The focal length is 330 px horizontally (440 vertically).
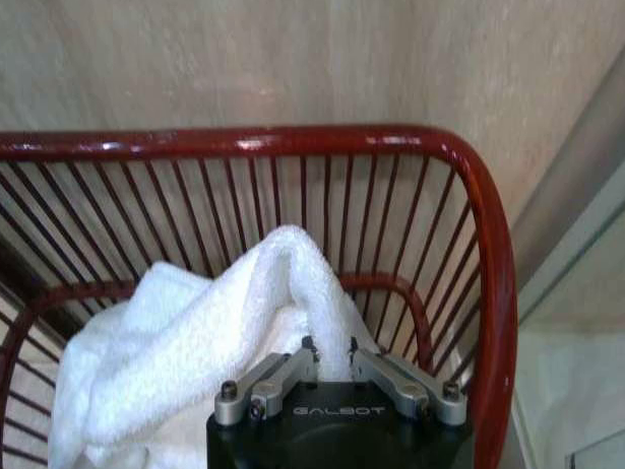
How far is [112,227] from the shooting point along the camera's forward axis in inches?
11.07

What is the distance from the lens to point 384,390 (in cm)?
13.7

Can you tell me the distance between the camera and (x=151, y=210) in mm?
269

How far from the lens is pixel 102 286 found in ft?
1.058

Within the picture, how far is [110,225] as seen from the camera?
0.278 metres

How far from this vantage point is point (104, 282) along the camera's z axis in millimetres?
323

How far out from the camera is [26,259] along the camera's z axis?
11.79 inches
